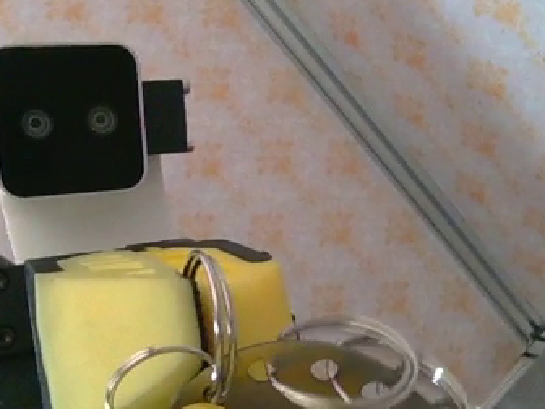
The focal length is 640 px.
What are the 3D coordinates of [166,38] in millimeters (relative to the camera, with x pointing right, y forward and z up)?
(-132, 789, 203)

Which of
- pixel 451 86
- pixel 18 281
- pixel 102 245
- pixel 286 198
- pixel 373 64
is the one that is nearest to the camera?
pixel 18 281

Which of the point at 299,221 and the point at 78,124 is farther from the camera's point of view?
the point at 299,221

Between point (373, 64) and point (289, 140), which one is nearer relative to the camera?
point (373, 64)

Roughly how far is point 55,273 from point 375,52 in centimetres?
67.8

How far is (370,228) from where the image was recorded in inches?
33.76

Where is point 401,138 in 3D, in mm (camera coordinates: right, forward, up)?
(162, 840, 82)

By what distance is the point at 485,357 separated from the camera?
0.90 m

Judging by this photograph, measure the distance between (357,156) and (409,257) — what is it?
153 mm

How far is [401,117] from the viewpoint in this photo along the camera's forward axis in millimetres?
807

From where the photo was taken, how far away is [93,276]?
11.0 cm

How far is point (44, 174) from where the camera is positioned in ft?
0.57

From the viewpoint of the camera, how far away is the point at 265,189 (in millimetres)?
817

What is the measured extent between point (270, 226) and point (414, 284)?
218mm

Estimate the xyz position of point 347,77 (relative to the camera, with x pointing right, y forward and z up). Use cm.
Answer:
(9.2, 82.6, 15.8)

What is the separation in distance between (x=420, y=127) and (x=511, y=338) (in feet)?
1.13

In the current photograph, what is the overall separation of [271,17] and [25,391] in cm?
71.2

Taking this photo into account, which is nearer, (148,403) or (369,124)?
(148,403)

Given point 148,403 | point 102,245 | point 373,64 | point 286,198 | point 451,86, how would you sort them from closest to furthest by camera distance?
1. point 148,403
2. point 102,245
3. point 451,86
4. point 373,64
5. point 286,198

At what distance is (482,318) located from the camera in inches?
35.46

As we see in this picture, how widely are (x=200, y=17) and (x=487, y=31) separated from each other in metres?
0.35

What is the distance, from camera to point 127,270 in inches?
4.47

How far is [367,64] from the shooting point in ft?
2.55
